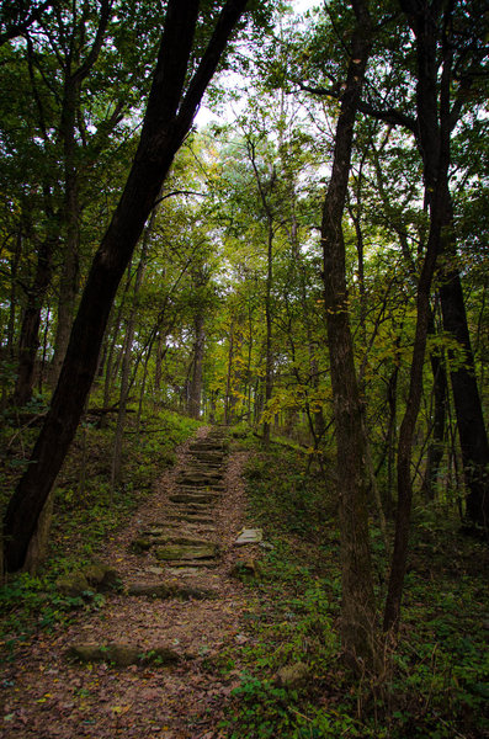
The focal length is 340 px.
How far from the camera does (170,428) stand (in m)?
12.2

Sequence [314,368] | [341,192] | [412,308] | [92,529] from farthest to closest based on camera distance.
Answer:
1. [314,368]
2. [92,529]
3. [412,308]
4. [341,192]

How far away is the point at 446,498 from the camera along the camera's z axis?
5477 millimetres

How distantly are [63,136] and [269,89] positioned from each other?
341 centimetres

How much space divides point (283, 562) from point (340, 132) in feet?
19.5

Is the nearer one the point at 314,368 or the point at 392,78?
the point at 392,78

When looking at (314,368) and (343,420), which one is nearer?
(343,420)

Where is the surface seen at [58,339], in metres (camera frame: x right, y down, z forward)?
(-2.74, -0.44, 5.02)

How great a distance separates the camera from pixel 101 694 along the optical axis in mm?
2682

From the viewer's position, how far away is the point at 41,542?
14.1 feet

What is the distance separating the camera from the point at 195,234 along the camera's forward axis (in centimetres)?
936

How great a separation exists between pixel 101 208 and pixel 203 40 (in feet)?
11.6

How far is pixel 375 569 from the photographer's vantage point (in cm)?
509

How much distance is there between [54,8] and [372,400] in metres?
7.77

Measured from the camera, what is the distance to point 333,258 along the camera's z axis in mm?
3926

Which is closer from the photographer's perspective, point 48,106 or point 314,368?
point 48,106

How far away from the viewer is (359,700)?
2285mm

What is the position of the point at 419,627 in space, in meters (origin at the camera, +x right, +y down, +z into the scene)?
(1.89, 2.78, 3.68)

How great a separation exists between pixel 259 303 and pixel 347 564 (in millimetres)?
8199

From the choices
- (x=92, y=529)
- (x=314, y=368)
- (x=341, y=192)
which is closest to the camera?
(x=341, y=192)

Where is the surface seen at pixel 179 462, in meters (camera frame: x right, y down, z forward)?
(-1.88, 2.68, 9.84)

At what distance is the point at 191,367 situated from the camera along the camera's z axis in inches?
882

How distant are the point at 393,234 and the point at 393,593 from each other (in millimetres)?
5989
